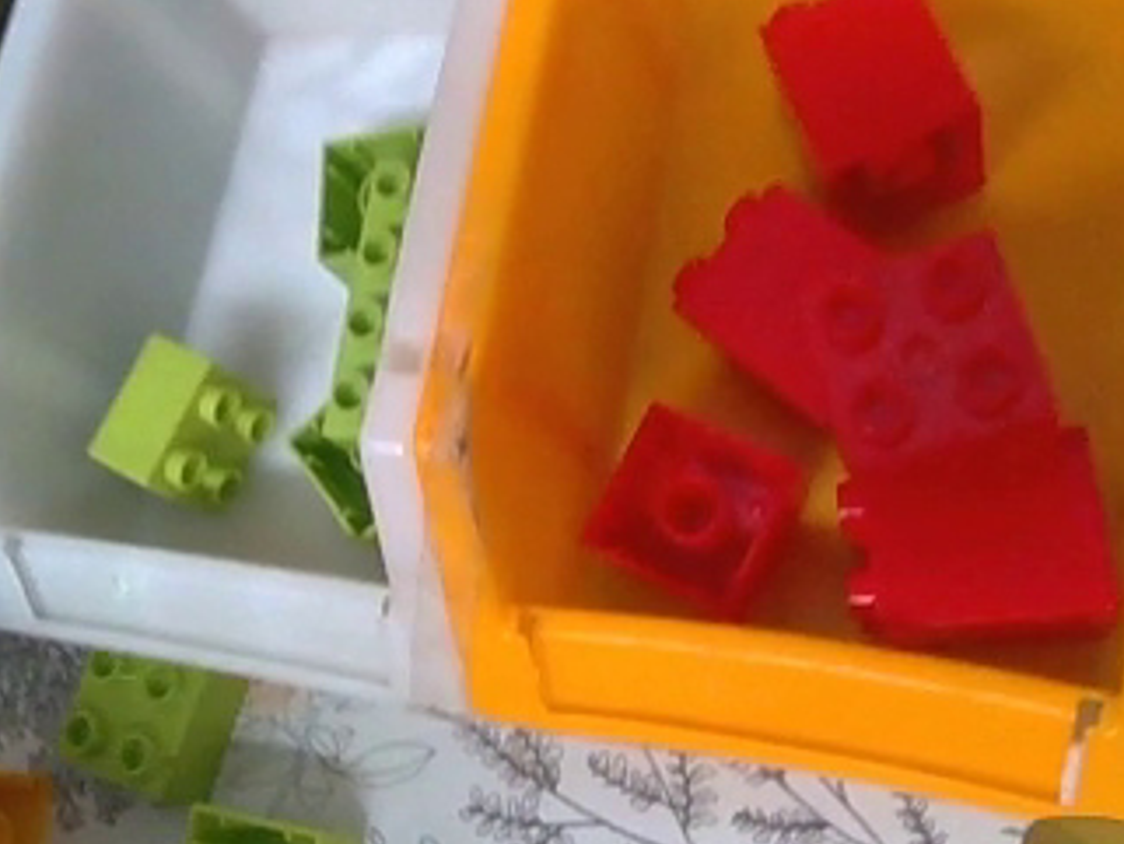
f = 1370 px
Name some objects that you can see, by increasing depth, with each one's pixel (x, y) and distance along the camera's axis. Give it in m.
- red toy brick: [915, 355], 0.210 m
- red toy brick: [1003, 537], 0.230 m
- red toy brick: [779, 250], 0.261 m
- red toy brick: [702, 513], 0.263 m
- green toy brick: [358, 351], 0.290 m
- green toy brick: [334, 467], 0.298 m
- green toy brick: [159, 730], 0.299 m
- green toy brick: [180, 425], 0.306 m
- green toy brick: [365, 169], 0.317 m

